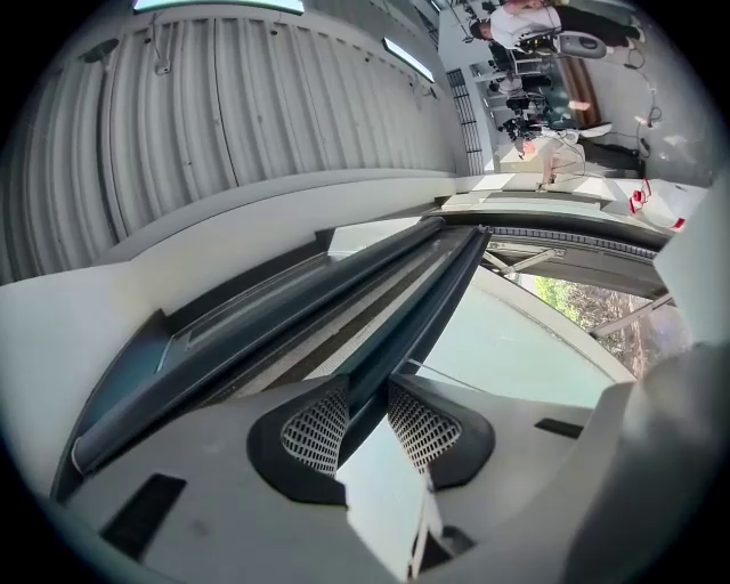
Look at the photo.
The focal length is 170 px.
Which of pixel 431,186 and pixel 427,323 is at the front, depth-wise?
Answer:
pixel 427,323
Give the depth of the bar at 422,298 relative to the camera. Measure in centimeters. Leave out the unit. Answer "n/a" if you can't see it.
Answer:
15
